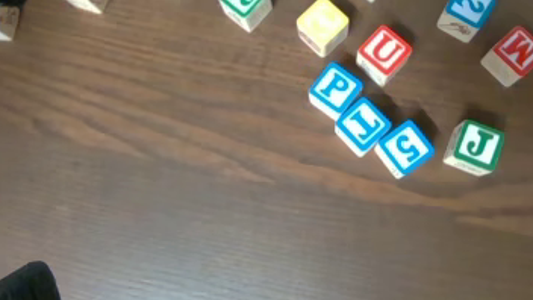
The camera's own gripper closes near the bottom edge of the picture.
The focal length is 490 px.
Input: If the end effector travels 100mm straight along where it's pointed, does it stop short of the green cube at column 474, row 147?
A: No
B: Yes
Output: B
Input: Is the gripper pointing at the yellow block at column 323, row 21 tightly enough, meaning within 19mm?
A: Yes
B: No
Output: B
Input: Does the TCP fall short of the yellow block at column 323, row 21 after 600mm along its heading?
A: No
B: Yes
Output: A
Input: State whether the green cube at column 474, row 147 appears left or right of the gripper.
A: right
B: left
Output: A
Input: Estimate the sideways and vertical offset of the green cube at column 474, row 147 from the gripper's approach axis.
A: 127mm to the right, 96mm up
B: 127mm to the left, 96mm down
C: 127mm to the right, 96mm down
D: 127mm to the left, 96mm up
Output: C
